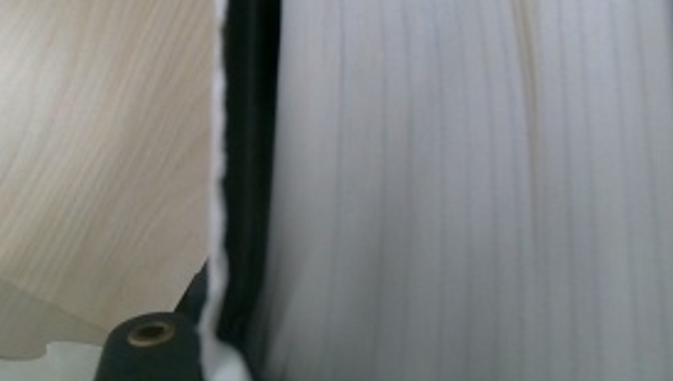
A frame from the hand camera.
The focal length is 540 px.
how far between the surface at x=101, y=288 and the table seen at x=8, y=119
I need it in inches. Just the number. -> 4.9
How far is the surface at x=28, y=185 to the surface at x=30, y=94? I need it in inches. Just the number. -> 2.3
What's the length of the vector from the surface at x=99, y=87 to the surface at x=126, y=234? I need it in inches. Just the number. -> 3.7
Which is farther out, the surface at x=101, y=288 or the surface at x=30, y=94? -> surface at x=30, y=94
